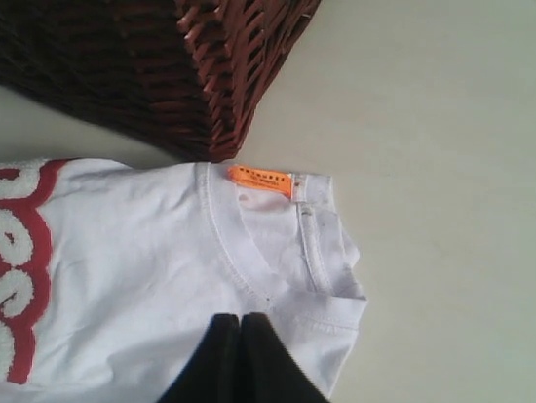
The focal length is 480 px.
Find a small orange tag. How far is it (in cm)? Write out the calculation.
Position in the image: (246, 176)
Edge pixels: (229, 170), (291, 187)
Span in pixels = √((291 − 229)² + (187 − 170)²) = 64 px
Actual span ≈ 4.4 cm
Depth = focal length × actual span / span in pixels = 480 × 4.4 / 64 = 33.0 cm
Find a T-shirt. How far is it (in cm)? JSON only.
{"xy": [81, 275], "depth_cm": 29.2}
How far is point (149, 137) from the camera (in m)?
0.351
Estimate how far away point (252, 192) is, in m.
0.331
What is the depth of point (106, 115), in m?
0.350
